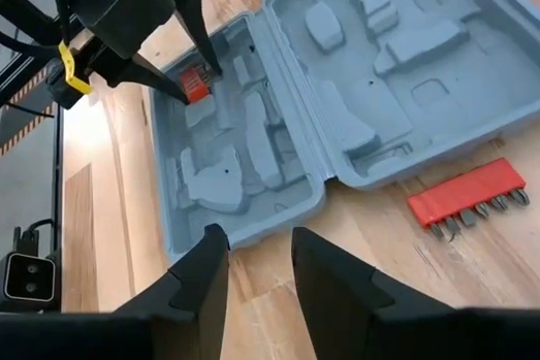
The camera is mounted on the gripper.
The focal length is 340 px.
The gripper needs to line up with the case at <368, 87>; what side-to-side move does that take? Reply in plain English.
My estimate is 3.2 inches to the right.
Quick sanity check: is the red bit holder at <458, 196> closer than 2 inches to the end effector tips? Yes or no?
no
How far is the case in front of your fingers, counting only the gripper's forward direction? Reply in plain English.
The case is 5.4 inches ahead.
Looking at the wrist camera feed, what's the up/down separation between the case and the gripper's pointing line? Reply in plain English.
Offset is 1.6 inches up.
